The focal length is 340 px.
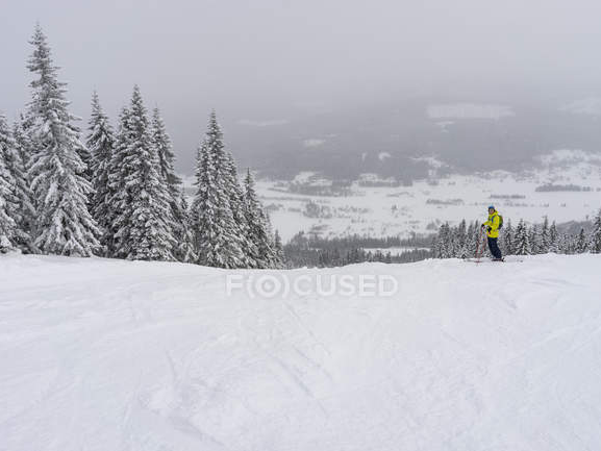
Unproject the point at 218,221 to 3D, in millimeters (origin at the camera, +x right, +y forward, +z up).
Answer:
(-6470, 27402, 323)

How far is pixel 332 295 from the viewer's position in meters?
8.45

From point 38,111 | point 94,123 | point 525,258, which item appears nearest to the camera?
point 525,258

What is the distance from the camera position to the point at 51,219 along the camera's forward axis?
20346 mm

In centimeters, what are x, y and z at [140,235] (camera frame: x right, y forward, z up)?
(-1035, 2264, -68)

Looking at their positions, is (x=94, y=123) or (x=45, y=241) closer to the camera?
(x=45, y=241)

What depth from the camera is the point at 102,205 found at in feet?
80.8

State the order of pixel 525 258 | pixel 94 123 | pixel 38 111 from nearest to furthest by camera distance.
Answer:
1. pixel 525 258
2. pixel 38 111
3. pixel 94 123

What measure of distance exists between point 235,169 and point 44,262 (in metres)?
20.6

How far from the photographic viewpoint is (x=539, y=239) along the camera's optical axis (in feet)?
160

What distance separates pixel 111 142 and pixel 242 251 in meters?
12.4

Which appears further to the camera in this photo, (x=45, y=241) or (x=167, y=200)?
(x=167, y=200)

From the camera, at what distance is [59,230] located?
1943cm

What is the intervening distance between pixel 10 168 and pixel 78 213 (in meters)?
7.12

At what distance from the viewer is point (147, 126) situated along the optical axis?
2331 cm

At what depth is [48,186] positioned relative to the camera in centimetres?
2047

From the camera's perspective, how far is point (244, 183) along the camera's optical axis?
33368 mm

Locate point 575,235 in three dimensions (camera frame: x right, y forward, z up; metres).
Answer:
(50.61, 61.63, -1.93)

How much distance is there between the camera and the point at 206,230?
89.3 feet

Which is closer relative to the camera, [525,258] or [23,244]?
[525,258]

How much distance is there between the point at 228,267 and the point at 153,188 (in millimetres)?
8004

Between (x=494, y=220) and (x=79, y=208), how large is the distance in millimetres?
21215

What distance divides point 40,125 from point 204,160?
33.3 feet
